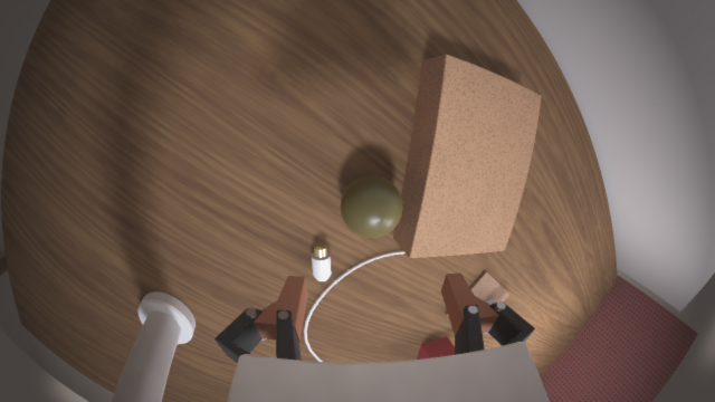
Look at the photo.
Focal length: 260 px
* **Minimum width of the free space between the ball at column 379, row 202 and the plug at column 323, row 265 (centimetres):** 4.0 cm
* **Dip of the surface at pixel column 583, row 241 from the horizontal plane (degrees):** 0 degrees
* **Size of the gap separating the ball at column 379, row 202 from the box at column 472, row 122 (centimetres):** 1.5 cm
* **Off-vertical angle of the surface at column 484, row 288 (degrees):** 90 degrees
